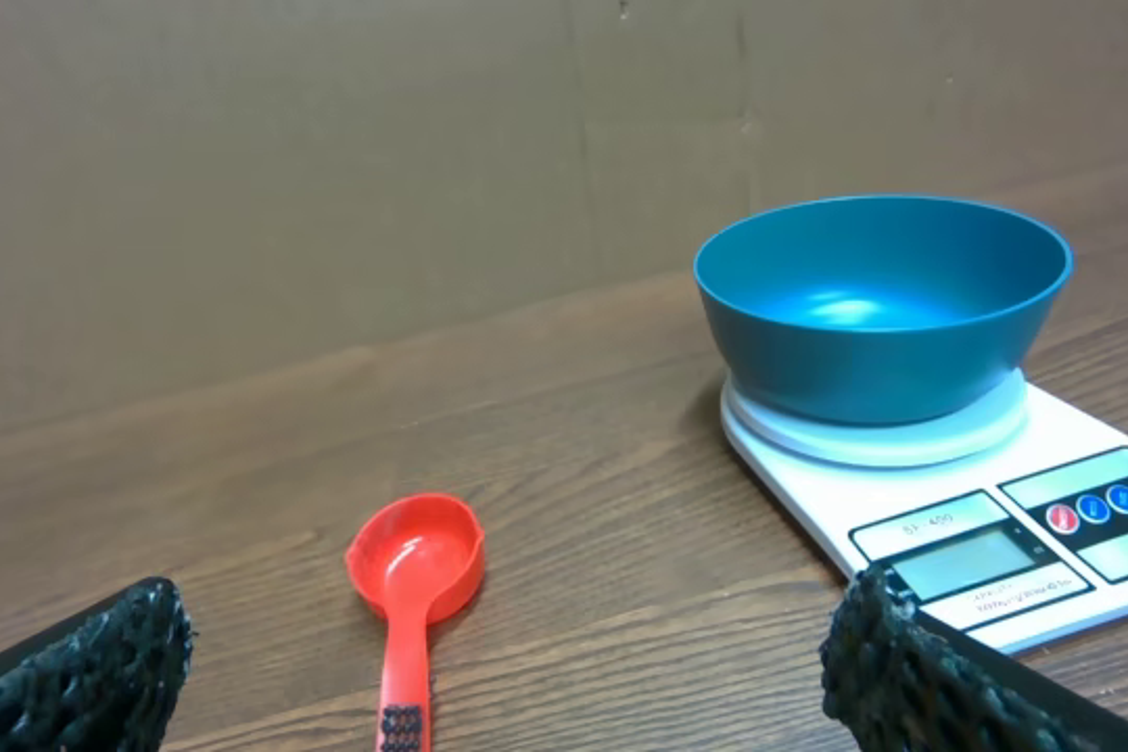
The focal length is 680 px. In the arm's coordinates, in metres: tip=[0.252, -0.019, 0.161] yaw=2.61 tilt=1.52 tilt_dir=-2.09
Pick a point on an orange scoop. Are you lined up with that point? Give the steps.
Orange scoop: at (414, 575)
Going straight down, the gripper lands: below the picture
Error right in the picture ≈ -0.080 m
Error up in the picture ≈ 0.176 m
Picture right, in the arm's axes = (cos(yaw), sin(yaw)) = (cos(2.61), sin(2.61)) = (-0.862, 0.507)
Picture up, in the arm's axes = (-sin(yaw), cos(yaw)) = (-0.507, -0.862)
Move = error right · picture right + error up · picture up = -0.080 · (-0.862, 0.507) + 0.176 · (-0.507, -0.862) = (-0.020, -0.192) m
Target = tip + move = (0.252, -0.019) + (-0.020, -0.192) = (0.232, -0.211) m
Distance to move = √((-0.020)² + (-0.192)²) = 0.193 m
Lined up (within 0.02 m)? 0.193 ≥ 0.02, so no
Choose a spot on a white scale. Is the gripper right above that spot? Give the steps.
White scale: at (1020, 531)
Going straight down, the gripper lands: below the picture
Error right in the picture ≈ 0.182 m
Error up in the picture ≈ 0.146 m
Picture right, in the arm's axes = (cos(yaw), sin(yaw)) = (cos(2.61), sin(2.61)) = (-0.862, 0.507)
Picture up, in the arm's axes = (-sin(yaw), cos(yaw)) = (-0.507, -0.862)
Move = error right · picture right + error up · picture up = 0.182 · (-0.862, 0.507) + 0.146 · (-0.507, -0.862) = (-0.231, -0.034) m
Target = tip + move = (0.252, -0.019) + (-0.231, -0.034) = (0.021, -0.053) m
Distance to move = √((-0.231)² + (-0.034)²) = 0.233 m
Lined up (within 0.02 m)? 0.233 ≥ 0.02, so no
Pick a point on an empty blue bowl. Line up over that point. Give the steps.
Empty blue bowl: at (882, 303)
Going straight down, the gripper lands: below the picture
Error right in the picture ≈ 0.196 m
Error up in the picture ≈ 0.306 m
Picture right, in the arm's axes = (cos(yaw), sin(yaw)) = (cos(2.61), sin(2.61)) = (-0.862, 0.507)
Picture up, in the arm's axes = (-sin(yaw), cos(yaw)) = (-0.507, -0.862)
Move = error right · picture right + error up · picture up = 0.196 · (-0.862, 0.507) + 0.306 · (-0.507, -0.862) = (-0.324, -0.164) m
Target = tip + move = (0.252, -0.019) + (-0.324, -0.164) = (-0.072, -0.183) m
Distance to move = √((-0.324)² + (-0.164)²) = 0.363 m
Lined up already (within 0.02 m)? 0.363 ≥ 0.02, so no
